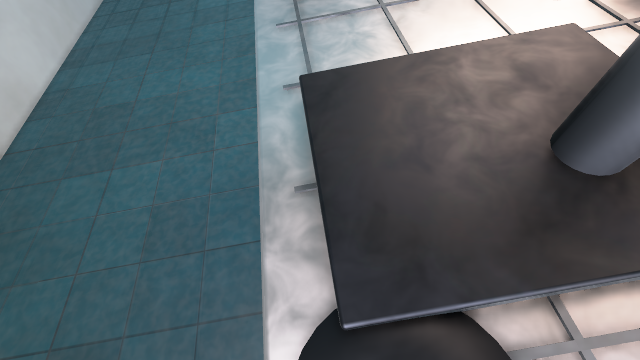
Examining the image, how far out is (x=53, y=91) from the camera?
2.098 metres

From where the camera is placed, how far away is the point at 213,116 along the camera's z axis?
5.692ft

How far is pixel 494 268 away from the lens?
0.246 m

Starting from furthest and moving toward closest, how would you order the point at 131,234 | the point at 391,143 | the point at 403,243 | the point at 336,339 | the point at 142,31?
the point at 142,31 > the point at 131,234 > the point at 391,143 > the point at 403,243 > the point at 336,339

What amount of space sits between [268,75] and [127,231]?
1280mm

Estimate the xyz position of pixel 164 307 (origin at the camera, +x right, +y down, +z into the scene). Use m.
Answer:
(-0.639, 0.524, 1.126)

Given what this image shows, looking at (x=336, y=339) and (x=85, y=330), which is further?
(x=85, y=330)

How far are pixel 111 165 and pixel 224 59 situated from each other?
1075 mm

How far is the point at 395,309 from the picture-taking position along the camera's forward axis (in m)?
0.237

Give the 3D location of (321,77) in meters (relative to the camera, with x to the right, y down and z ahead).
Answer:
(0.002, -0.158, 0.421)

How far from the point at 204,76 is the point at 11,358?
5.755 feet

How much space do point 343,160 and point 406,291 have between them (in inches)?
6.21

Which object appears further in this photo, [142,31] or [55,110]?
[142,31]

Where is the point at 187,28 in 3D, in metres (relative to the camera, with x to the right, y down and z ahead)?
(-1.164, -1.331, 2.407)

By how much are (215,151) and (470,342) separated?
61.12 inches

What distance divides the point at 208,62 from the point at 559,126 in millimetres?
2251

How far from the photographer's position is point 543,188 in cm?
28.2

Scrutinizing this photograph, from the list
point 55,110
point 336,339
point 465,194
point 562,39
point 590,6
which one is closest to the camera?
point 336,339

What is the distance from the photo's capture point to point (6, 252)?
1356mm

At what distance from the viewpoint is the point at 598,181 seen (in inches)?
11.00

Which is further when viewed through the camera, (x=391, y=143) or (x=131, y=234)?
(x=131, y=234)

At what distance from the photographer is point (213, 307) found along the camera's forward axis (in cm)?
110.4

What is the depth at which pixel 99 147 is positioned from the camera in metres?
1.696
